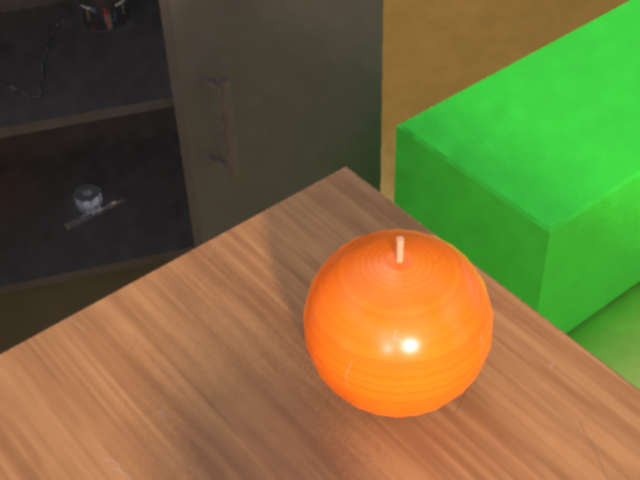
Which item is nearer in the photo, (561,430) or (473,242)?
(561,430)

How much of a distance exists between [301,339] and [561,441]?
0.108m

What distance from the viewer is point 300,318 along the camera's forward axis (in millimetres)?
445

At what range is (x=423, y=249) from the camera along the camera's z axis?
384mm

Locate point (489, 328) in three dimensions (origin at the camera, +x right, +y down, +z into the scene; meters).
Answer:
(0.060, 0.031, 0.387)

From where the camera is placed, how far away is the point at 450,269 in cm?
38.0

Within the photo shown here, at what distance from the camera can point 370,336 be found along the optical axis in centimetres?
36.8

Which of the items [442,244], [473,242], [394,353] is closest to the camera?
[394,353]

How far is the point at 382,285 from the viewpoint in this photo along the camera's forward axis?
372mm

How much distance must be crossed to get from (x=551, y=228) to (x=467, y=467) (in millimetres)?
881

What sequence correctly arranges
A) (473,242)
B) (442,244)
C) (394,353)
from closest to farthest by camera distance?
(394,353), (442,244), (473,242)

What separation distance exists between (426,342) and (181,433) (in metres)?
0.102

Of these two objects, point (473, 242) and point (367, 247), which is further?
point (473, 242)

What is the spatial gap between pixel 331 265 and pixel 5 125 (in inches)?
40.46

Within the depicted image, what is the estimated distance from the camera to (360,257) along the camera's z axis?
1.255ft

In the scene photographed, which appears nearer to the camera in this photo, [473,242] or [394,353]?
[394,353]

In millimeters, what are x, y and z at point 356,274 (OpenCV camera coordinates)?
(13, 12, 377)

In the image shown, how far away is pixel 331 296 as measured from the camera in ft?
1.244

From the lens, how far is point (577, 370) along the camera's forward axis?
0.422 meters

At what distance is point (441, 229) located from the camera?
1.416 metres

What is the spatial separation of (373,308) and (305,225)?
0.123 m

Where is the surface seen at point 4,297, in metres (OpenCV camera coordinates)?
(-0.432, 0.079, 1.500)

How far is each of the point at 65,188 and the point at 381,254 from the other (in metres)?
1.325
